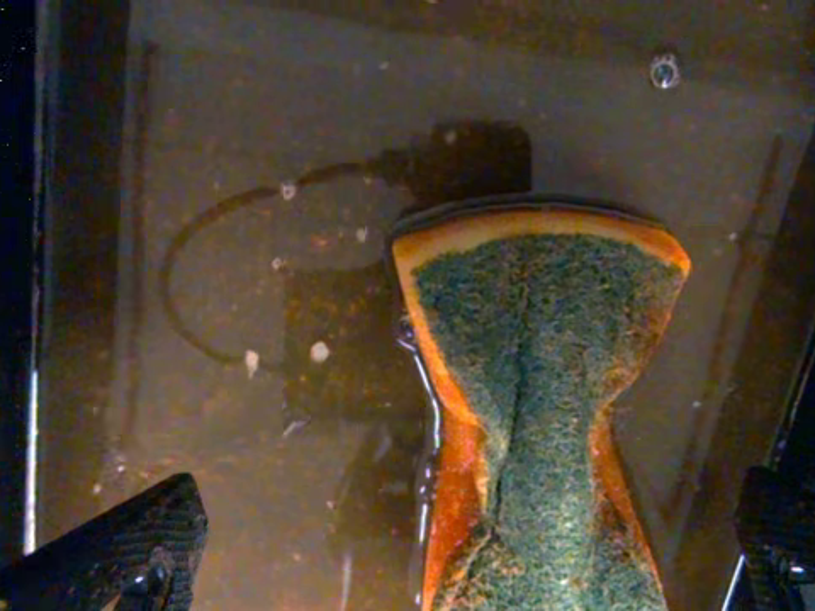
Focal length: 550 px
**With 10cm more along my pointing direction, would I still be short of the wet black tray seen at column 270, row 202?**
Nope

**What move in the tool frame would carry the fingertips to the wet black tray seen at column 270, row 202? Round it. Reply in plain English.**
The TCP reaches the wet black tray seen at column 270, row 202 after a tool-frame translation of 4cm to the left, 4cm up and 4cm forward.

